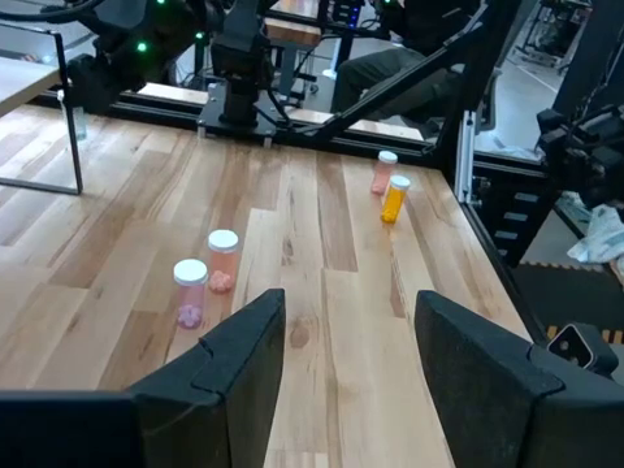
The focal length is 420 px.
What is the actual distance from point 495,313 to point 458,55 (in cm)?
40.7

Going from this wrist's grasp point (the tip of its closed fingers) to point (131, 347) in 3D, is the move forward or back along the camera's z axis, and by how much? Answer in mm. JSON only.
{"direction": "forward", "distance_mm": 240}

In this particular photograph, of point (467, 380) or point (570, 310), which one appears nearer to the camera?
point (467, 380)

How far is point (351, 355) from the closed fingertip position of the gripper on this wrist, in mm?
290

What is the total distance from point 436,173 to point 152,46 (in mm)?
495

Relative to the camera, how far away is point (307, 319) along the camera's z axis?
1.347 feet

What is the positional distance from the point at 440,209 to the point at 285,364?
37.9 cm

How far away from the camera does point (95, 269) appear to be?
413mm

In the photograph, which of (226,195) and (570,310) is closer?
(226,195)

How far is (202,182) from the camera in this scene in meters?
0.578

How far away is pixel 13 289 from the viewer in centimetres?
37.7

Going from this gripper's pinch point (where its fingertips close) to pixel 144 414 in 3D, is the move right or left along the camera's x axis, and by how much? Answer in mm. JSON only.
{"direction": "left", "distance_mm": 26}

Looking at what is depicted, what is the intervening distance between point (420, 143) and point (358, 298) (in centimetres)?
43.2

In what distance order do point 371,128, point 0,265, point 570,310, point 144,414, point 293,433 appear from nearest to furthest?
point 144,414, point 293,433, point 0,265, point 371,128, point 570,310

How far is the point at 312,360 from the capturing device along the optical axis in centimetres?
37.1

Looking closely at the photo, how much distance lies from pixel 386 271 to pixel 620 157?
274 millimetres

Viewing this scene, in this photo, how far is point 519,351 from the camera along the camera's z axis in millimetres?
71

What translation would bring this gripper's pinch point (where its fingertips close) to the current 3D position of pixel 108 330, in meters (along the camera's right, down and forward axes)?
(-0.186, 0.063, 0.251)

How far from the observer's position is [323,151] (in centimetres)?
73.0

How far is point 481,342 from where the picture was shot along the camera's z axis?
0.075 metres

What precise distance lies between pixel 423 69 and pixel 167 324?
531mm

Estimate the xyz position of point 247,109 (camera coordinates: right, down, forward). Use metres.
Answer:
(-0.105, -0.203, 0.693)

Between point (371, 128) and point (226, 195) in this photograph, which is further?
point (371, 128)

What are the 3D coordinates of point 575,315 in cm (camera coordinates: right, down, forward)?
(127.2, 39.2, 198.9)

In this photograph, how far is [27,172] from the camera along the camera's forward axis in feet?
1.718

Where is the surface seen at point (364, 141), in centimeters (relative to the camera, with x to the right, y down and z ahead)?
(9.5, -16.7, 75.7)

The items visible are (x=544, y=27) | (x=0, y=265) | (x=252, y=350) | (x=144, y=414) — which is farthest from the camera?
(x=544, y=27)
